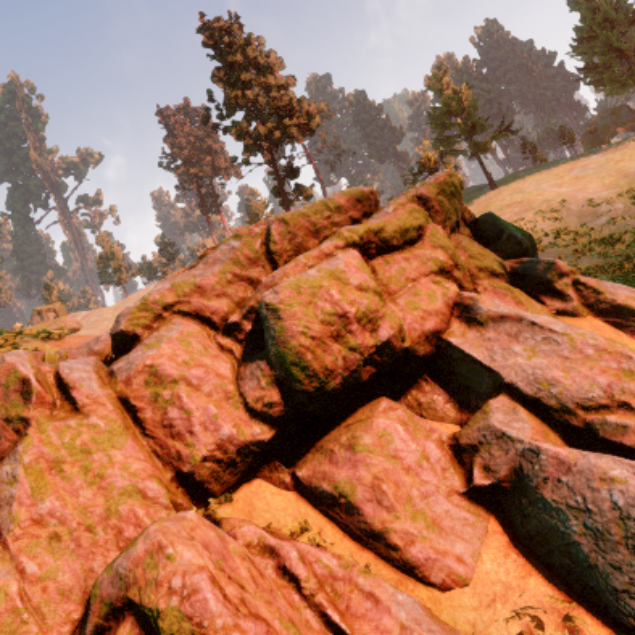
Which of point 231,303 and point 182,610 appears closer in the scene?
point 182,610

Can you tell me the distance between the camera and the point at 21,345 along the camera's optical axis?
8801mm

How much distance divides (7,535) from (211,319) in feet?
12.0

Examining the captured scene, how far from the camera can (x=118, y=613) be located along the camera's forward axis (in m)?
4.61

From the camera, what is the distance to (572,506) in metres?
5.96

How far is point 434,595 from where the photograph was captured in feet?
20.0

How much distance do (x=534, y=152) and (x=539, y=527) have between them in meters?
61.4

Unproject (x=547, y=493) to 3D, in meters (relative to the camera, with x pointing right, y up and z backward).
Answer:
(2.39, -1.81, -6.22)

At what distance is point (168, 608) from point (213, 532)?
918mm

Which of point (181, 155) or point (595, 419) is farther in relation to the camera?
point (181, 155)

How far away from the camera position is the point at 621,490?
227 inches

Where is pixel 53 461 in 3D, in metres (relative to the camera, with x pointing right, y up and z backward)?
(-3.11, -1.66, -5.99)

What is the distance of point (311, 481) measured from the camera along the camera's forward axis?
270 inches

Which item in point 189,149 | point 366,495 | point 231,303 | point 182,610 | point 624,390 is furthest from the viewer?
point 189,149

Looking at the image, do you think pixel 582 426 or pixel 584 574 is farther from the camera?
pixel 582 426

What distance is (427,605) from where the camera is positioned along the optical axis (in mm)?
6016

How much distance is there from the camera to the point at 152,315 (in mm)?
7512

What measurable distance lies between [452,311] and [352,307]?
7.15 ft

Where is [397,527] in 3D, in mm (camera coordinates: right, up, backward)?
(835, -2293, -6360)

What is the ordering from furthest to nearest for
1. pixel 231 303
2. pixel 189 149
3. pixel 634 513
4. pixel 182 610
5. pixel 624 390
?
pixel 189 149 > pixel 231 303 > pixel 624 390 > pixel 634 513 > pixel 182 610

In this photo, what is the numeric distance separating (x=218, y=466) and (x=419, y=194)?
6197 mm

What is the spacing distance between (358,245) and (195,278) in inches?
103

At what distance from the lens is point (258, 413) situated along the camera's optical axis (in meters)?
6.82
